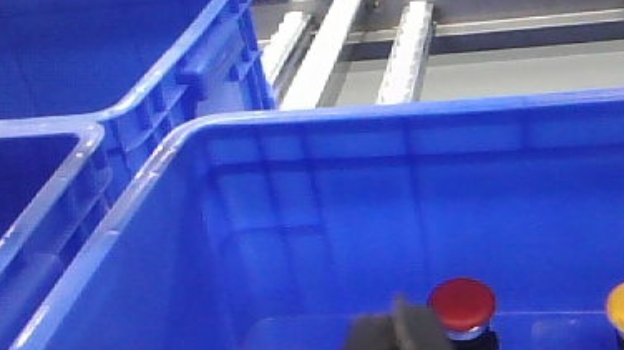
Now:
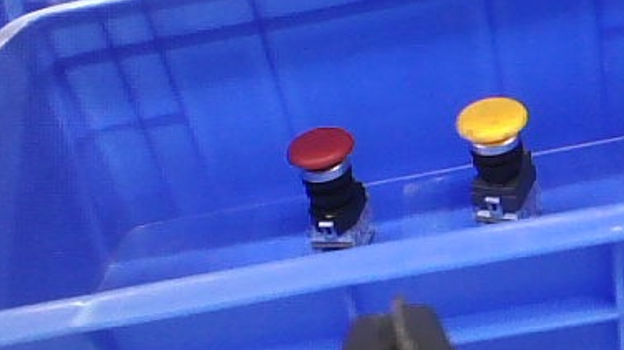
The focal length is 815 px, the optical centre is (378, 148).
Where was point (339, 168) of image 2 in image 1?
[478, 329]
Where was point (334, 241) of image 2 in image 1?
out of view
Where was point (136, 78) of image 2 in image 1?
[283, 191]
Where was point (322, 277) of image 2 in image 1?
out of view
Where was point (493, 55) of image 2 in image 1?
out of view
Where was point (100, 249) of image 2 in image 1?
[231, 346]
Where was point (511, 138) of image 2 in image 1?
out of view
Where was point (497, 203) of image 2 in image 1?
out of view
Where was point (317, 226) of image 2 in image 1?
out of view
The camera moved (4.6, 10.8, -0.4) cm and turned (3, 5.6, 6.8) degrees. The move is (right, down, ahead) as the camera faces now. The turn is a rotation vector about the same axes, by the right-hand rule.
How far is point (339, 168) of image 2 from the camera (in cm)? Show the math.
Same point in image 1: (478, 329)
Lens distortion: small
Corrected for the turn = (478, 329) rotated by (-3, -5.6, -6.8) degrees = (422, 364)
Parallax in y = 364 - 168 = 196 px
Pixels from centre = 364 - 148 = 216 px
Depth = (focal length * move down - pixels from centre * move ahead) / parallax = (815 * 10.8 - 216 * (-0.4)) / 196 = (8802 - (-86.4)) / 196 = 8888.4 / 196 = 45.3 cm
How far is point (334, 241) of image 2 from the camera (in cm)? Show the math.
Same point in image 1: out of view, so can't triangulate
Estimated depth ≈ 48.1 cm
